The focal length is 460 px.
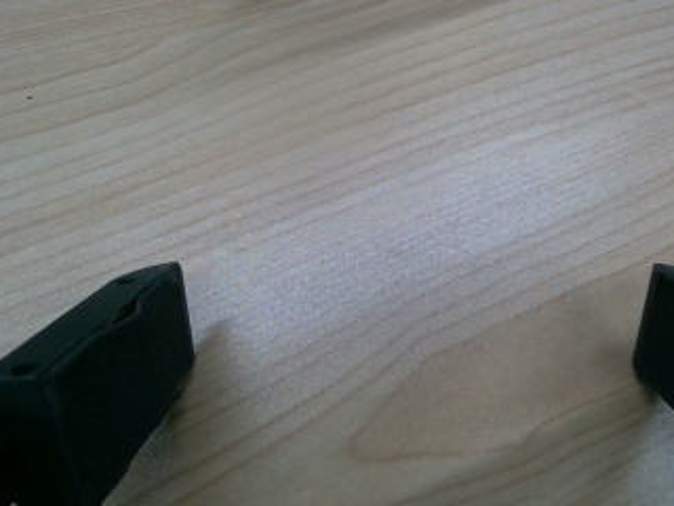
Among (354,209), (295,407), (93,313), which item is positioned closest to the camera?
(93,313)

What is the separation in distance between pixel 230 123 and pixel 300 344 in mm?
66

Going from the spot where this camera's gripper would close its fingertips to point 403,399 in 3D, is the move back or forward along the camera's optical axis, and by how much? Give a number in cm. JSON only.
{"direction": "back", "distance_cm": 2.1}

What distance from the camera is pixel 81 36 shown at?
0.15 meters

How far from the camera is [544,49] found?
0.442ft

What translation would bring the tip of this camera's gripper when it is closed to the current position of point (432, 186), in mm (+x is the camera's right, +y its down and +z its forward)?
(7, -24, 2)

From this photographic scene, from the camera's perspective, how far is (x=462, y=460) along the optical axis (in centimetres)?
8.6

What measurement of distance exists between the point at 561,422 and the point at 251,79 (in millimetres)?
119

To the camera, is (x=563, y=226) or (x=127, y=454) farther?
(x=563, y=226)

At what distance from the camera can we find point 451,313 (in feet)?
0.33

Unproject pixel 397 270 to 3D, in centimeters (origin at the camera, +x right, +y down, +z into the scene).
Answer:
(1.4, 0.4, 10.5)

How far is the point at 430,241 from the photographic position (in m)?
0.11

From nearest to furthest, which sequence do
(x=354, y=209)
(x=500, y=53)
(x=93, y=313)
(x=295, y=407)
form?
(x=93, y=313), (x=295, y=407), (x=354, y=209), (x=500, y=53)

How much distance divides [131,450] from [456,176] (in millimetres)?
91

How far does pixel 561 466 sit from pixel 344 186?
7.8 centimetres

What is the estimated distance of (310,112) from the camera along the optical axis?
12.8 centimetres

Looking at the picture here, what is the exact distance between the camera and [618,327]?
95mm

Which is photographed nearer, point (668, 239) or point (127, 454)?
point (127, 454)

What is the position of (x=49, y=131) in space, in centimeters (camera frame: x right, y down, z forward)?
(-7.8, -3.3, 12.9)

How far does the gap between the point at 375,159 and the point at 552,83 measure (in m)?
0.06

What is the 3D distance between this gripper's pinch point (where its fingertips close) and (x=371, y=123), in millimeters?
45

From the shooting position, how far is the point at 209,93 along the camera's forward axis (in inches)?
5.24

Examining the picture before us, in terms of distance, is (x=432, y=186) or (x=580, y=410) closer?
(x=580, y=410)

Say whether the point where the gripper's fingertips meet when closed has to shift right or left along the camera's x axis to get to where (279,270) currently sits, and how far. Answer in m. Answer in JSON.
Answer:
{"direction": "left", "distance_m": 0.030}

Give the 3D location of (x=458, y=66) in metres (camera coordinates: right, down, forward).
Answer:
(0.036, -0.055, 0.133)

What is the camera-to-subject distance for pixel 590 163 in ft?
0.38
